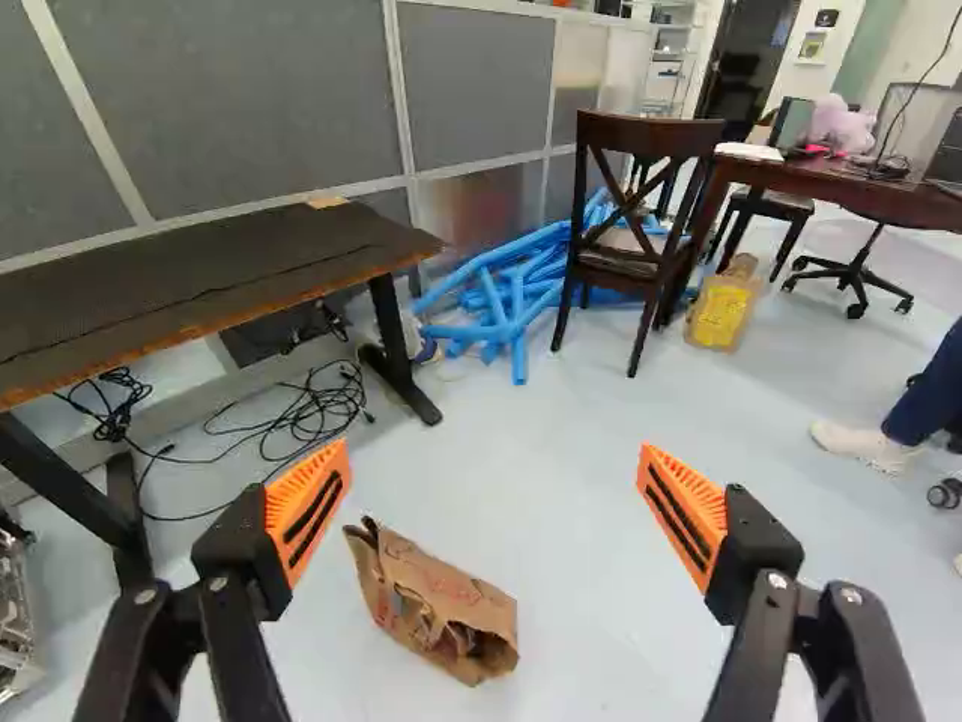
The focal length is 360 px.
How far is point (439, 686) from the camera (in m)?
0.769
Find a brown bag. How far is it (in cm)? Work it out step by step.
Pixel: (433, 597)
Edges: (352, 553), (518, 659)
Size in the image = √((518 - 352)² + (659 - 553)²) = 197 px
Real size ≈ 35.4 cm
Distance from the camera = focal length · real size / size in the image = 360 · 35.4 / 197 = 64.7 cm
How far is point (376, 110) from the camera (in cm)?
125.1
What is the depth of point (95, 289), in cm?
74.2
